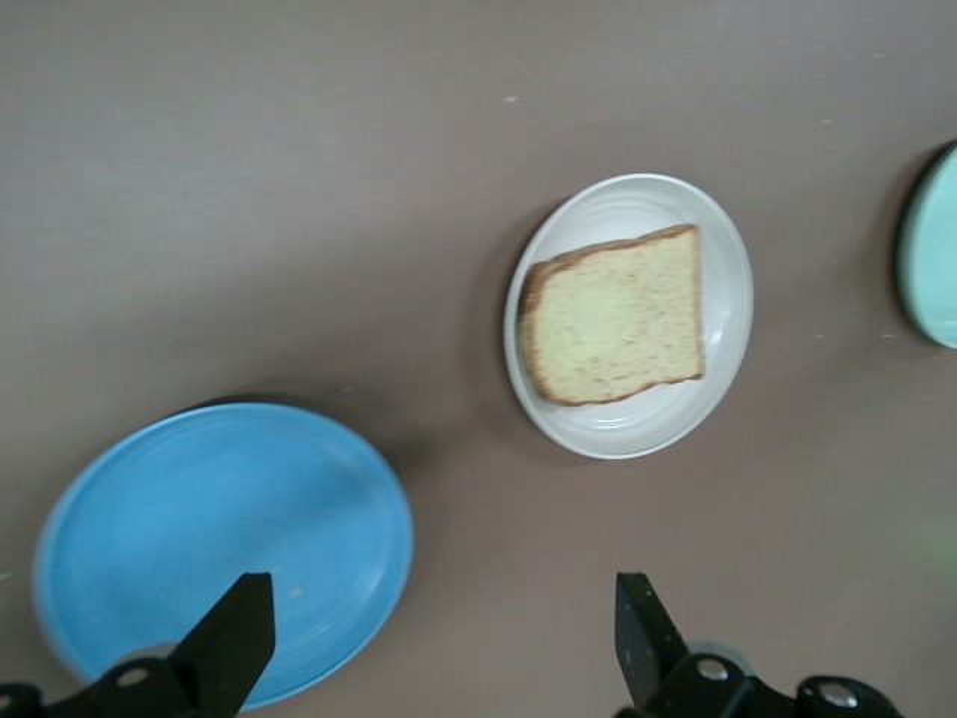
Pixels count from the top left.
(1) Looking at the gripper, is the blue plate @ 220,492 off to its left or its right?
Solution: Left.
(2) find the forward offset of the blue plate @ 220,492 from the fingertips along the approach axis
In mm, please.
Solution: 177 mm.
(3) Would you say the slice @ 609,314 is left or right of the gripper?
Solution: Right.
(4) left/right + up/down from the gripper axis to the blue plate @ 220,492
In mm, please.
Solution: Left: 147 mm, down: 29 mm.
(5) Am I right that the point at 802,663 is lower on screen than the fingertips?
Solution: Yes.
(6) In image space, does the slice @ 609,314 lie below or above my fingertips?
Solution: Above.
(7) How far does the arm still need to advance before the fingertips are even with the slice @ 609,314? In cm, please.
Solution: 23.8 cm.
